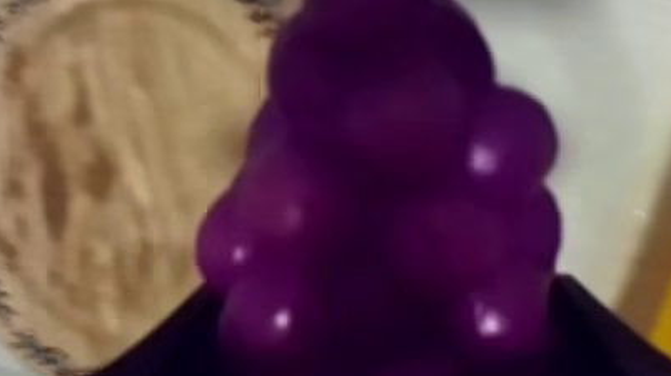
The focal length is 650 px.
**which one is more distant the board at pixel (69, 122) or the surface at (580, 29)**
The board at pixel (69, 122) is farther.

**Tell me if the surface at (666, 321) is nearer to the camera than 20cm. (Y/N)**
N

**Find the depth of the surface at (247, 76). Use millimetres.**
349mm.

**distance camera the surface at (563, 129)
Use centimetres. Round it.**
Its depth is about 33cm.

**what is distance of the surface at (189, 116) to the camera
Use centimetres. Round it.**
36cm, roughly.

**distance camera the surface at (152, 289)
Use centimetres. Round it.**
Depth: 38cm.

